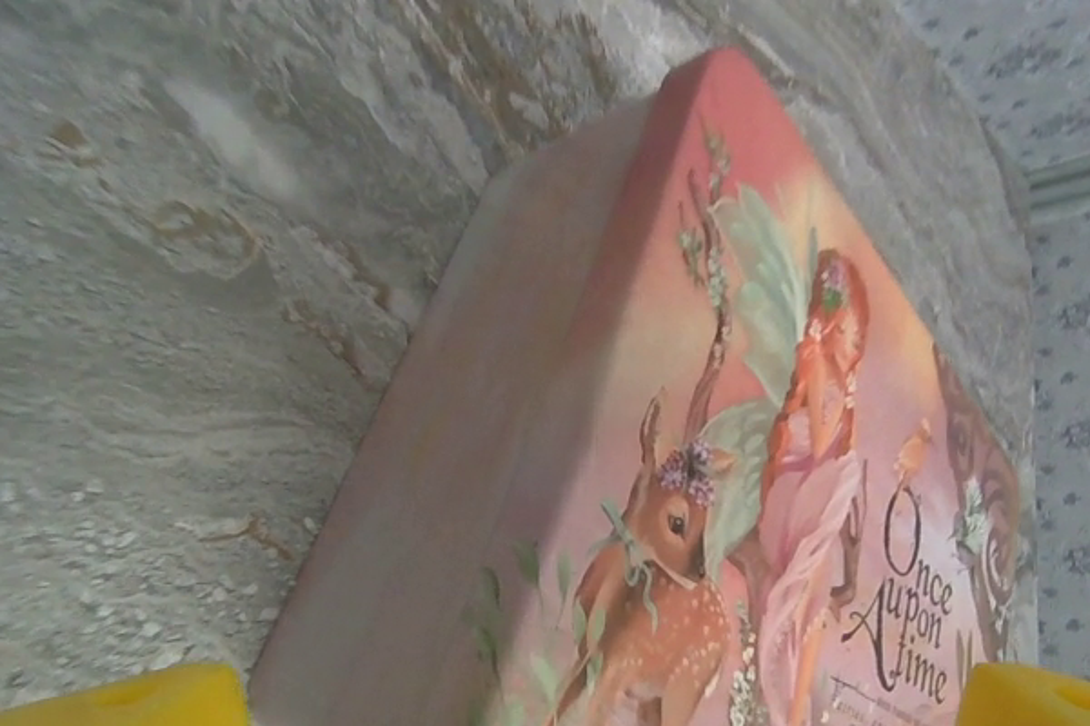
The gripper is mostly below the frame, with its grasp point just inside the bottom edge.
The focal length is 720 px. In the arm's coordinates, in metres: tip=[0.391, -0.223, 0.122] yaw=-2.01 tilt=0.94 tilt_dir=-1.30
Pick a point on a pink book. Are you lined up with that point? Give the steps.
Pink book: at (651, 594)
Going straight down, the gripper lands at: (474, 672)
Offset right in the picture ≈ 0.034 m
Offset up in the picture ≈ 0.009 m
Picture right, in the arm's axes = (cos(yaw), sin(yaw)) = (cos(-2.01), sin(-2.01)) = (-0.425, -0.905)
Picture up, in the arm's axes = (-sin(yaw), cos(yaw)) = (0.905, -0.425)
Move = offset right · picture right + offset up · picture up = 0.034 · (-0.425, -0.905) + 0.009 · (0.905, -0.425) = (-0.006, -0.035) m
Goal = tip + move = (0.391, -0.223) + (-0.006, -0.035) = (0.385, -0.258) m
Distance to move = √((-0.006)² + (-0.035)²) = 0.036 m
Lined up (within 0.02 m)? 0.036 ≥ 0.02, so no
